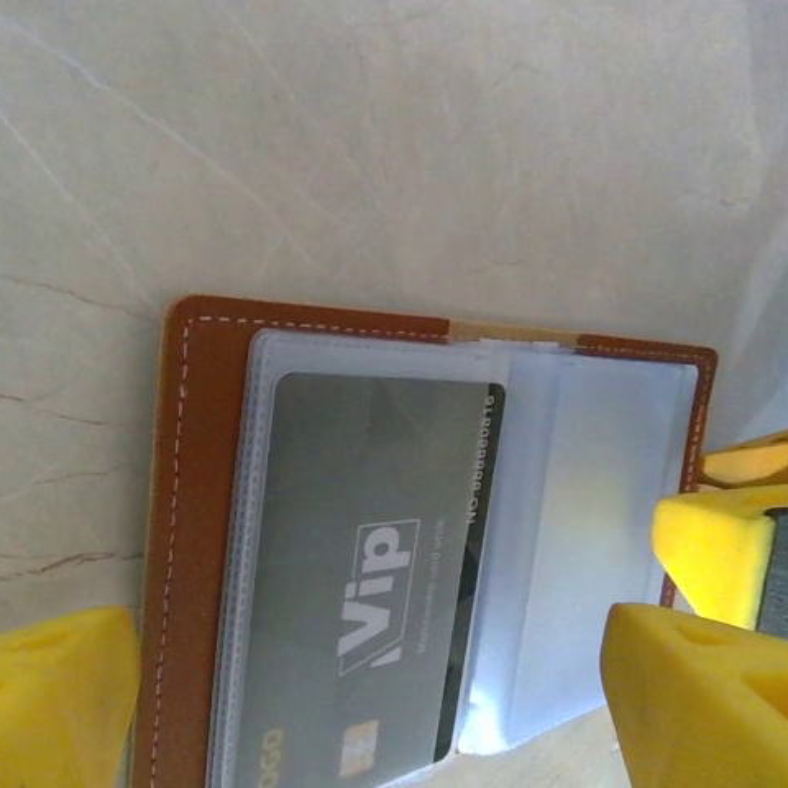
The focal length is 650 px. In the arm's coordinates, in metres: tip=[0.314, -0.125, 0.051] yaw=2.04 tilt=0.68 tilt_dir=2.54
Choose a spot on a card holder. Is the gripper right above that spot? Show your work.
Card holder: pixel (201, 493)
Going straight down, the gripper lands at: (288, 583)
Offset right in the image ~ -0.013 m
Offset up in the image ~ 0.018 m
Image right, in the arm's axes = (cos(yaw), sin(yaw)) = (cos(2.04), sin(2.04)) = (-0.452, 0.892)
Image up, in the arm's axes = (-sin(yaw), cos(yaw)) = (-0.892, -0.452)
Move = offset right * image right + offset up * image up = -0.013 * (-0.452, 0.892) + 0.018 * (-0.892, -0.452) = (-0.010, -0.020) m
Target = tip + move = (0.314, -0.125) + (-0.010, -0.020) = (0.304, -0.145) m
Distance to move = sqrt((-0.010)**2 + (-0.020)**2) = 0.022 m
Lined up (within 0.02 m)? 0.022 >= 0.02, so no
